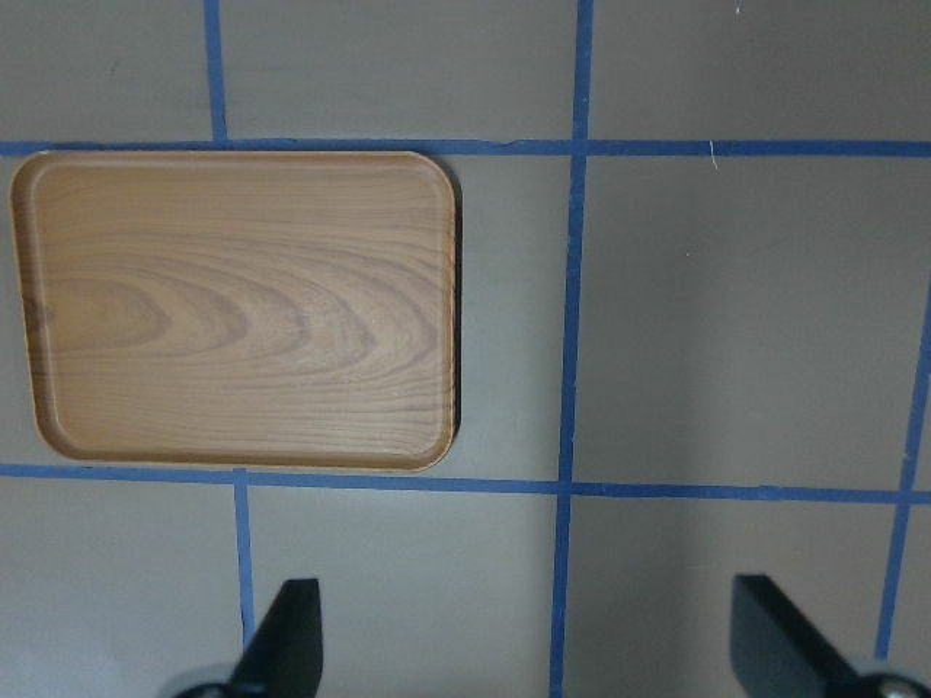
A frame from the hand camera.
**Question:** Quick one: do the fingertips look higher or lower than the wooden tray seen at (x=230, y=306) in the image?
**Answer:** In the image, the fingertips appear lower than the wooden tray seen at (x=230, y=306).

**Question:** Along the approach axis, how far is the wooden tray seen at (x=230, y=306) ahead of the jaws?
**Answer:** Approx. 0.325 m.

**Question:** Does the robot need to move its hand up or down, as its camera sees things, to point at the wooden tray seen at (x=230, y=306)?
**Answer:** Go up to aim at the wooden tray seen at (x=230, y=306).

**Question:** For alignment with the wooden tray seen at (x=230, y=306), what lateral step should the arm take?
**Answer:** Roughly 0.183 m left.

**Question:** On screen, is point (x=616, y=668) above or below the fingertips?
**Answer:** In the picture, point (x=616, y=668) is below the fingertips.

